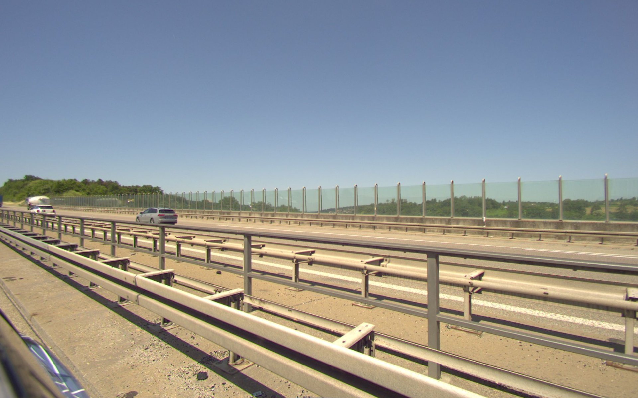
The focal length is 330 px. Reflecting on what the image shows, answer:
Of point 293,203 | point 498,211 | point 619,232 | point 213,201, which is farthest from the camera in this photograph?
point 213,201

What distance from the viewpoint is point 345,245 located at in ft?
47.2

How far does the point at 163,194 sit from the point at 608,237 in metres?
51.8

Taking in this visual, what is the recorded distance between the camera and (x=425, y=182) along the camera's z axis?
2385cm

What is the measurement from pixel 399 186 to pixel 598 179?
11489mm

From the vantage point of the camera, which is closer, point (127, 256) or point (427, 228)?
point (127, 256)

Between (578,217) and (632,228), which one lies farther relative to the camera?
(578,217)

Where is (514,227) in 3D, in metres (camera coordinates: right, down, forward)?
(12.10, 1.72, 20.00)

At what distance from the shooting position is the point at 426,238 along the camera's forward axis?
68.3ft

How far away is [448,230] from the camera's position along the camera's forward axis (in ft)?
73.8

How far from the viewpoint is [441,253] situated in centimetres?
1227

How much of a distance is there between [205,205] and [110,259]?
121ft

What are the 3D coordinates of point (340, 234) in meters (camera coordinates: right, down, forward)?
(1.79, 2.44, 22.78)

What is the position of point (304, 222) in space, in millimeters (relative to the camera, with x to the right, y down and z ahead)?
(-872, 2109, 29873)

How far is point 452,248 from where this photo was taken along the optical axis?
14.1 meters

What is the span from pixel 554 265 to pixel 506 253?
2834 millimetres

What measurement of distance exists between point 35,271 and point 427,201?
72.3 feet

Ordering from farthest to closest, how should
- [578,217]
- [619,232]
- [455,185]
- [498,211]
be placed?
[455,185]
[498,211]
[578,217]
[619,232]

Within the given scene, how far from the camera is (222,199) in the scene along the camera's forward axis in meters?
41.0

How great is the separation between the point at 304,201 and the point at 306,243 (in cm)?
1703

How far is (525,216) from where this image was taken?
19818mm

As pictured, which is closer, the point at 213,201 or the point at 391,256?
the point at 391,256

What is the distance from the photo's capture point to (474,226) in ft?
67.0
